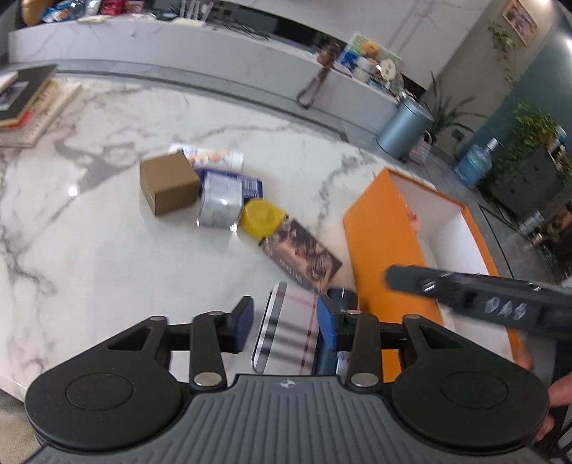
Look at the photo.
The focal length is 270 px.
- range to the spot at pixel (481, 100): 168 centimeters.
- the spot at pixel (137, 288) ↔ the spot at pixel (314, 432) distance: 25 centimeters.
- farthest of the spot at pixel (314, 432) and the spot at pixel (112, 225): The spot at pixel (112, 225).
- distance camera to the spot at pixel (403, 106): 150 centimeters.
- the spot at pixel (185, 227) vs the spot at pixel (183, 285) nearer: The spot at pixel (183, 285).
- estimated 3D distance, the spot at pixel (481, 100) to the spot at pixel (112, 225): 271 centimeters.
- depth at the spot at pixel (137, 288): 24 centimeters.
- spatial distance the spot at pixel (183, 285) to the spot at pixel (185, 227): 7 centimeters.
